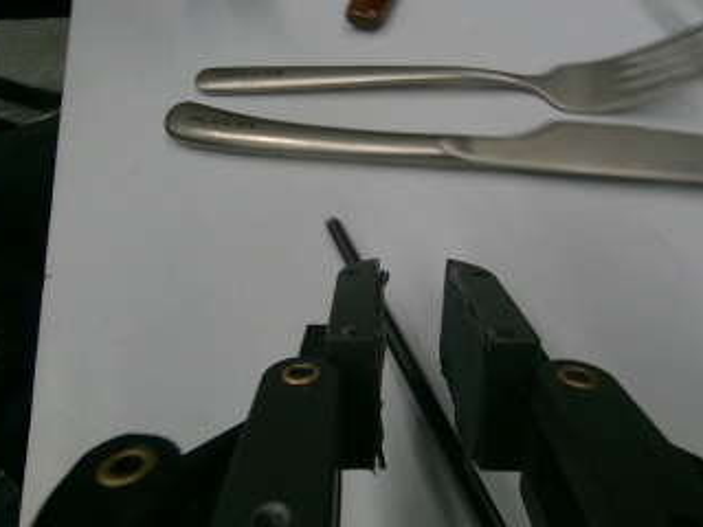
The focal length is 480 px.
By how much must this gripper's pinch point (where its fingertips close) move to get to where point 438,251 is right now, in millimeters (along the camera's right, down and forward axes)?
(14, -10, 29)

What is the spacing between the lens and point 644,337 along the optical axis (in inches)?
4.73

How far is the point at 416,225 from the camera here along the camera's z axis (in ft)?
0.481

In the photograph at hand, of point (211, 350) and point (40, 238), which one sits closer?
point (211, 350)

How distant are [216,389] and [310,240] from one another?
0.170 ft

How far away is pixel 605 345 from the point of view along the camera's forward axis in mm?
121

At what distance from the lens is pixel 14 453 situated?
21.7 centimetres

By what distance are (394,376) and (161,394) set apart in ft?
0.214

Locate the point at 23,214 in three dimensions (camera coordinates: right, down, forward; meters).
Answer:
(-0.176, -0.027, 0.260)

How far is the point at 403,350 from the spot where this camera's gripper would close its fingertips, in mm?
23

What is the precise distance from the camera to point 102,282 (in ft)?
0.511

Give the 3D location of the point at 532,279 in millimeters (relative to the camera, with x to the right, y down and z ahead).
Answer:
(51, 5, 132)

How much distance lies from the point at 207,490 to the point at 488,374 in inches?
1.61

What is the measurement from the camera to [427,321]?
0.432 ft

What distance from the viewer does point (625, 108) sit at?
15.2cm

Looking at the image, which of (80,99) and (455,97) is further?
(80,99)

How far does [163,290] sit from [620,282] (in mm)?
134

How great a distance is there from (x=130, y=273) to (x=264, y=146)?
2.41 inches

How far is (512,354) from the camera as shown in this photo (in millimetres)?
67

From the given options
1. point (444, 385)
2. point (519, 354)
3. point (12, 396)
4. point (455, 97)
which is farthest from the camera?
point (12, 396)

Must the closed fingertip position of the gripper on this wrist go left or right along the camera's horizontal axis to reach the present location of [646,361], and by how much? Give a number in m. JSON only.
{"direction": "right", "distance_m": 0.062}

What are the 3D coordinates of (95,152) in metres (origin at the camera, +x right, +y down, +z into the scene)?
(-0.098, -0.043, 0.185)

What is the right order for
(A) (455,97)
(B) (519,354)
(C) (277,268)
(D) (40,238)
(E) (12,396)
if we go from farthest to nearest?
(D) (40,238) > (E) (12,396) > (A) (455,97) > (C) (277,268) > (B) (519,354)

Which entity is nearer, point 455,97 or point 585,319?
point 585,319

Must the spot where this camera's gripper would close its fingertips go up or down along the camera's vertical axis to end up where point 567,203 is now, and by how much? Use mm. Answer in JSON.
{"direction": "up", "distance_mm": 25}

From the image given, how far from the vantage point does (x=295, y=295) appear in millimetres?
142

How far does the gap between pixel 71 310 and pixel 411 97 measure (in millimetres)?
134
